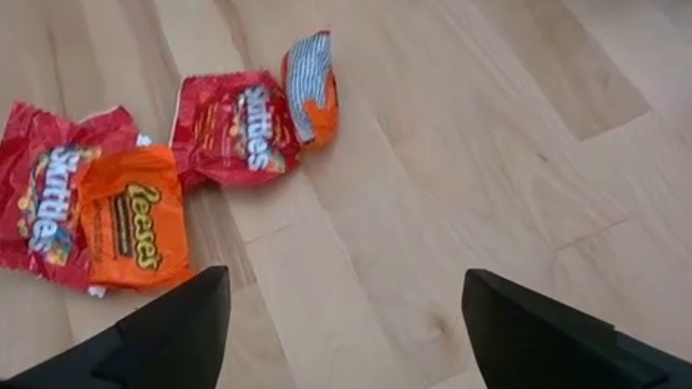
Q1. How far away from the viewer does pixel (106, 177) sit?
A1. 22.3 centimeters

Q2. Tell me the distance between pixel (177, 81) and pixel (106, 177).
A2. 7.9 centimeters

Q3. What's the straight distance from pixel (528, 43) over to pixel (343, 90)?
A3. 11.4 centimeters

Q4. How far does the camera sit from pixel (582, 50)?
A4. 28.6 centimeters

